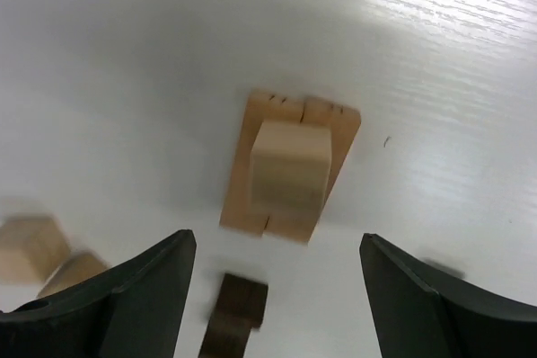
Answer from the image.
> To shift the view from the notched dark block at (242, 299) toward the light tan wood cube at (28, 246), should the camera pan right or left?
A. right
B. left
B
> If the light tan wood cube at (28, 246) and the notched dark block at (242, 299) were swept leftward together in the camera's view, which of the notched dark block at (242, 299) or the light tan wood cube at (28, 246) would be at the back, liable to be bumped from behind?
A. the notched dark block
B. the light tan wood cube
A
